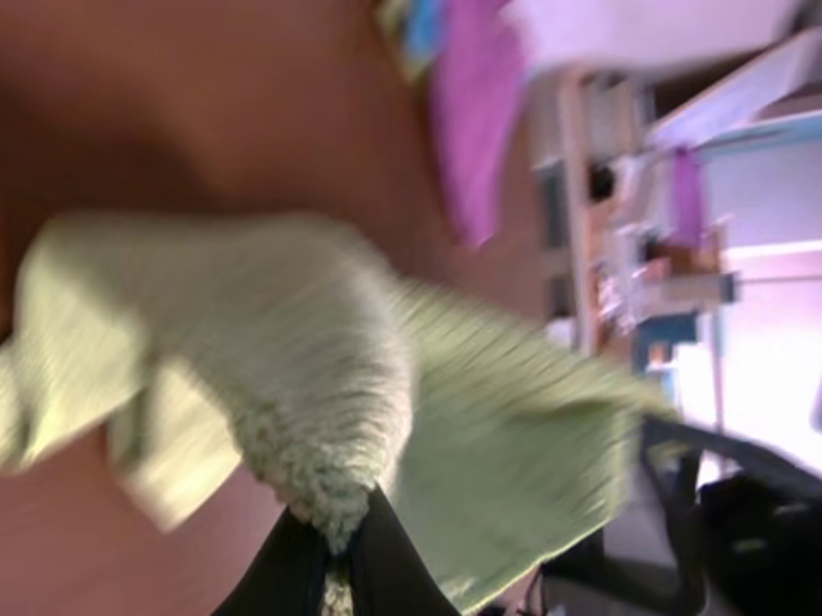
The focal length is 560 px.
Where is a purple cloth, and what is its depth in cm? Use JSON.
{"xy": [689, 206], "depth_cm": 152.0}
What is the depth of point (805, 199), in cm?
217.8
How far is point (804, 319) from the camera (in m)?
2.272
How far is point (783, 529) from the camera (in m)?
0.219
